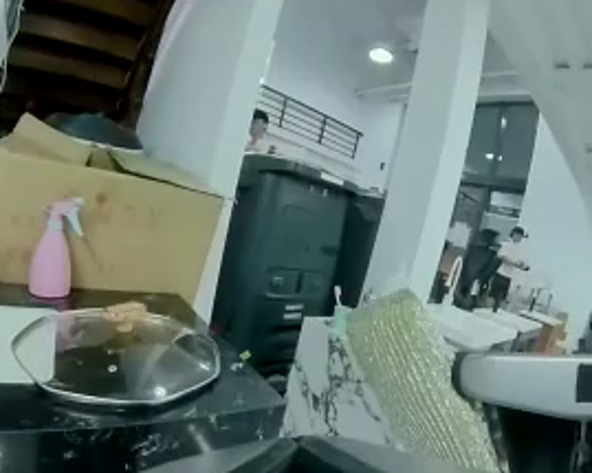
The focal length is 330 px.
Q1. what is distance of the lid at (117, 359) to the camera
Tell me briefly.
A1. The lid at (117, 359) sits 0.42 m from the camera.

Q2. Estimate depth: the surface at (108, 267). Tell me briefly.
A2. The surface at (108, 267) sits 0.71 m from the camera.

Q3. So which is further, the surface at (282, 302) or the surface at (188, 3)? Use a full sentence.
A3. Of the surface at (282, 302) and the surface at (188, 3), the more remote from the camera is the surface at (188, 3).

